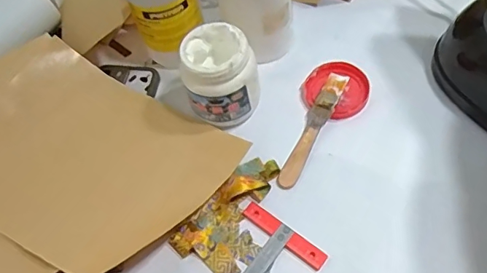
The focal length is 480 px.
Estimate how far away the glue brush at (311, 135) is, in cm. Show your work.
Edges: (339, 75), (280, 188)
True size across the line of sight ≈ 13.3 cm
Size in the image = √((339 - 280)² + (188 - 75)²) = 127 px
Distance from the camera = focal length · true size / size in the image = 480 · 13.3 / 127 = 50.3 cm
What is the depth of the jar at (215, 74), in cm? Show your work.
Edges: (221, 21), (221, 128)
True size across the line of sight ≈ 11.1 cm
Size in the image = 128 - 21 = 107 px
Distance from the camera = focal length · true size / size in the image = 480 · 11.1 / 107 = 49.8 cm
